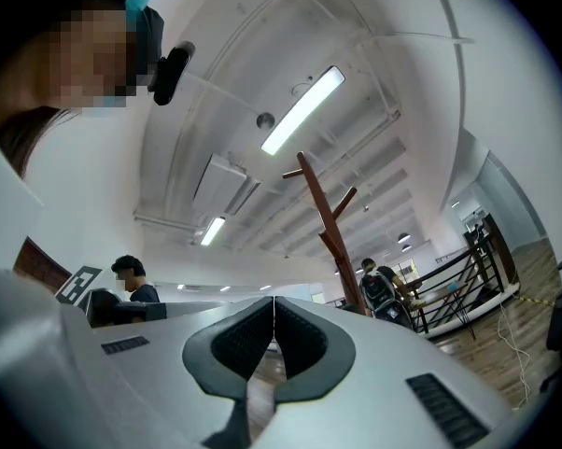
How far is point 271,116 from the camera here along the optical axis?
4.138 ft

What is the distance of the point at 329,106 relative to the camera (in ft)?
5.44

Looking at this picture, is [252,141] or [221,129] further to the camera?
[252,141]

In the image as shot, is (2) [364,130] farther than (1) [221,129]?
Yes

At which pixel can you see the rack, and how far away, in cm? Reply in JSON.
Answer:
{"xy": [324, 211], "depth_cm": 37.2}

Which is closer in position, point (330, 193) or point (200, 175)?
point (200, 175)

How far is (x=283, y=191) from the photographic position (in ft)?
9.57

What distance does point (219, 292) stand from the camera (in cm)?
452.1

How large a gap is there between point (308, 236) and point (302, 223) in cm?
100.1

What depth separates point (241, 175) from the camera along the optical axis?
5.620ft

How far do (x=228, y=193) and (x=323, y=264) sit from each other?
539.3 cm

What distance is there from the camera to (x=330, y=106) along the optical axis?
1660 millimetres

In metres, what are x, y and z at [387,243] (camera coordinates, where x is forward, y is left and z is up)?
(5.333, -4.701, -0.814)

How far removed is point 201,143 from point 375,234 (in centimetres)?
619.1

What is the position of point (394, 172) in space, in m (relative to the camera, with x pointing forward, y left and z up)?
(2.953, -2.920, 1.352)

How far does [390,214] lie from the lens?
13.816 ft

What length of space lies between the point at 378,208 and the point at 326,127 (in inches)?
132.77

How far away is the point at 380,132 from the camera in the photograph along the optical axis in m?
1.93
